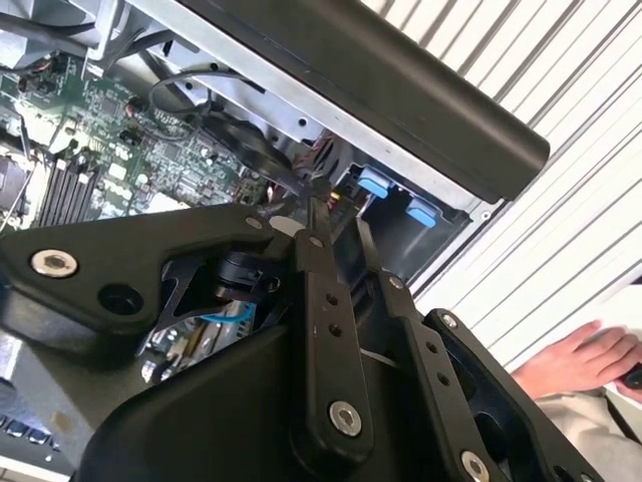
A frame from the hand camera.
What distance separates point (534, 225) from the camera? Use cm. 38.1 cm
What distance separates point (208, 289) from the camera? Use cm. 11.2 cm
What distance separates point (250, 215) from the camera? Use cm. 11.5 cm
What distance separates point (588, 156) from the camera? Use cm. 34.2 cm
What distance separates point (96, 253) from the camera? Use cm. 7.4 cm
What distance separates point (488, 189) from the camera? Use cm. 19.0 cm
